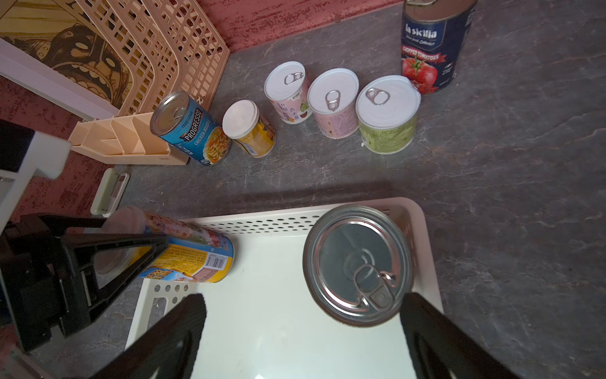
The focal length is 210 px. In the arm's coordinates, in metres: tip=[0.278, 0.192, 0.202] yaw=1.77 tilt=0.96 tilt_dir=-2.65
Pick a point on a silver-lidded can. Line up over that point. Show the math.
Silver-lidded can: at (358, 273)
Where the gripper would land: (342, 301)
Offset right in the image: about 0.015 m
Offset up in the image: about 0.019 m
Image right, in the arm's axes = (cos(yaw), sin(yaw)) = (cos(1.77), sin(1.77)) = (-0.198, 0.980)
Image up, in the arm's axes = (-sin(yaw), cos(yaw)) = (-0.980, -0.198)
Move = offset right * image right + offset up * image up = 0.015 * (-0.198, 0.980) + 0.019 * (-0.980, -0.198) = (-0.022, 0.011) m
Target = tip + move = (0.278, 0.192) + (-0.022, 0.011) = (0.256, 0.203) m
Length of the move = sqrt((-0.022)^2 + 0.011^2) = 0.025 m
Lined up to begin with (within 0.02 m)? 0.025 >= 0.02, so no
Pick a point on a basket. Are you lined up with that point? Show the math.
Basket: at (270, 334)
Where the gripper would land: (342, 301)
Offset right in the image: about -0.121 m
Offset up in the image: about -0.041 m
Image right, in the arm's axes = (cos(yaw), sin(yaw)) = (cos(1.77), sin(1.77)) = (-0.198, 0.980)
Image up, in the arm's axes = (-sin(yaw), cos(yaw)) = (-0.980, -0.198)
Move = offset right * image right + offset up * image up = -0.121 * (-0.198, 0.980) + (-0.041) * (-0.980, -0.198) = (0.064, -0.110) m
Target = tip + move = (0.278, 0.192) + (0.064, -0.110) = (0.342, 0.082) m
Length of the move = sqrt(0.064^2 + (-0.110)^2) = 0.127 m
Lined up (within 0.02 m)? 0.127 >= 0.02, so no
